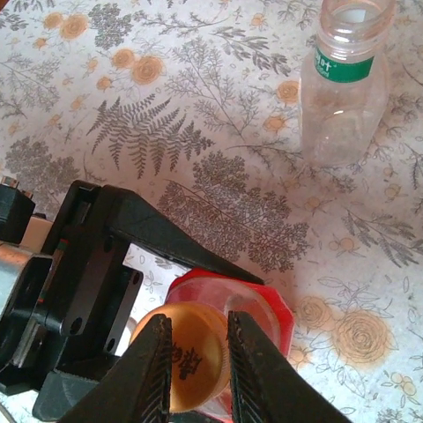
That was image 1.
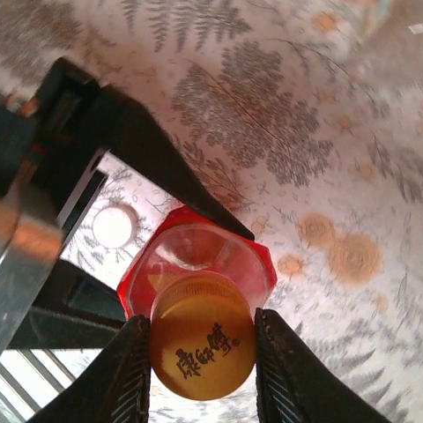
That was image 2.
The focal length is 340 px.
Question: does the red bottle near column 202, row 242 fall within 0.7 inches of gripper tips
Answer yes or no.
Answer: No.

